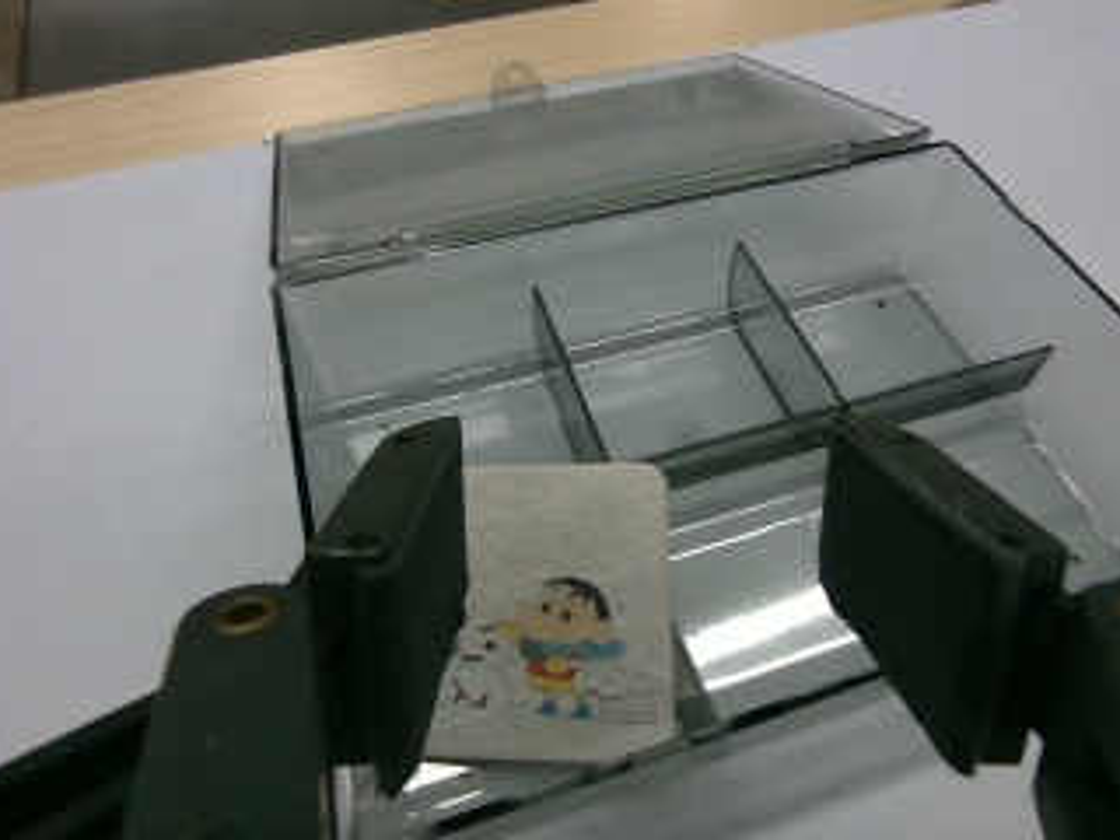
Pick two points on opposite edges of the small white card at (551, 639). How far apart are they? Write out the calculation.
True span ≈ 5.6 cm
Endpoints: (551, 467), (551, 757)
Span in pixels = 757 - 467 = 290 px
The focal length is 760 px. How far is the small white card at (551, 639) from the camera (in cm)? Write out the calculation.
Depth = focal length * true span / span in pixels = 760 * 5.6 / 290 = 14.7 cm
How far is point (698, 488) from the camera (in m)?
0.189
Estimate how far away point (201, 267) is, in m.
0.240
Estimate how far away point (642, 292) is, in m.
0.221
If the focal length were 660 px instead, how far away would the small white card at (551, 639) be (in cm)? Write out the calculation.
Depth = focal length * true span / span in pixels = 660 * 5.6 / 290 = 12.7 cm
